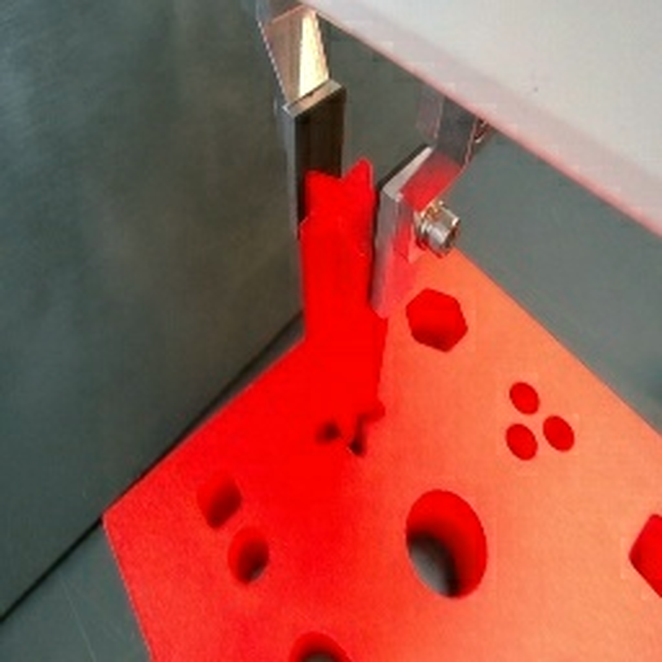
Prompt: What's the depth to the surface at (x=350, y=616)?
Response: Approximately 16.7 cm.

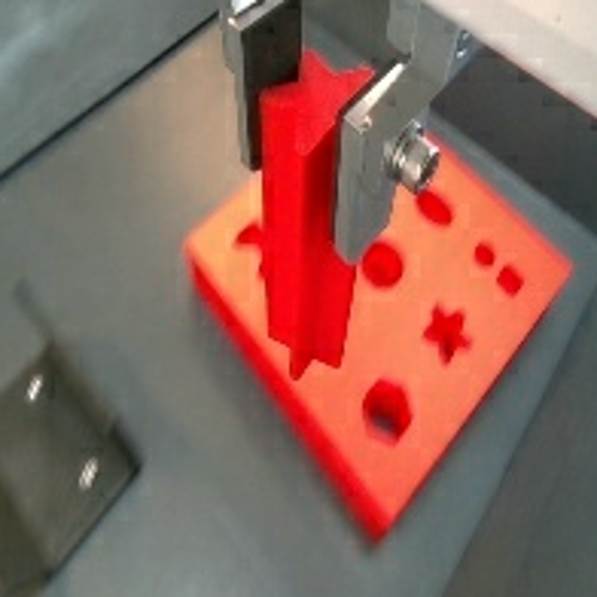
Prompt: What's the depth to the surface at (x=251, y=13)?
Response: Approximately 12.5 cm.

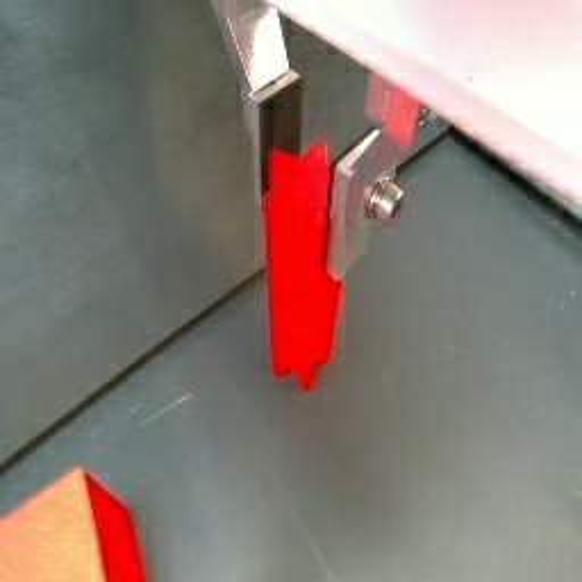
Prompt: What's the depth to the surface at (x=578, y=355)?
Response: Approximately 21.0 cm.

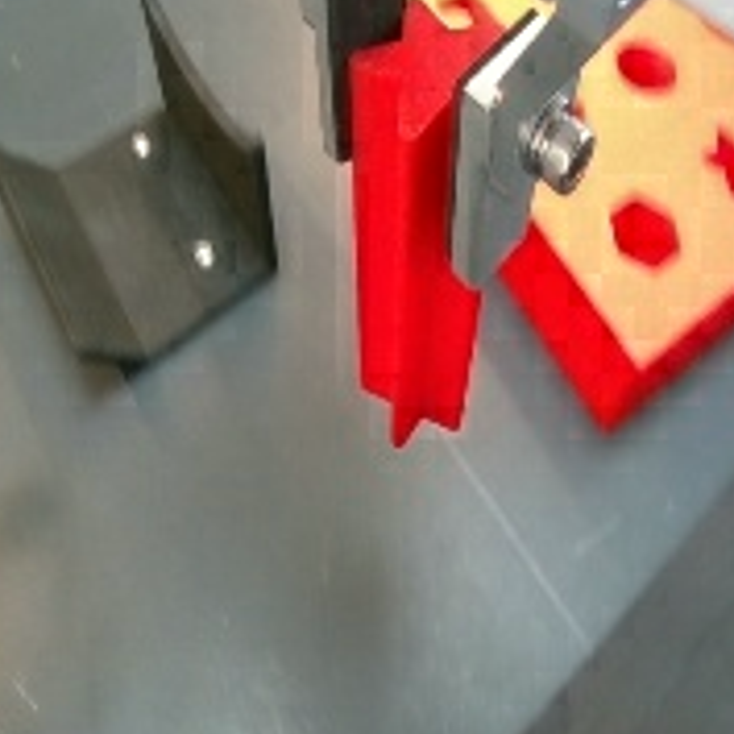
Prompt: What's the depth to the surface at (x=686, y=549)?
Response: Approximately 28.5 cm.

